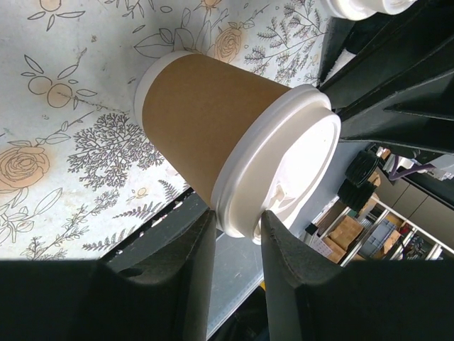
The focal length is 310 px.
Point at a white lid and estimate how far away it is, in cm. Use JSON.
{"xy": [289, 141], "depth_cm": 12.9}
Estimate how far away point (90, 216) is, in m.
0.209
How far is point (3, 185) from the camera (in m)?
0.152
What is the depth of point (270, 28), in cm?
23.7
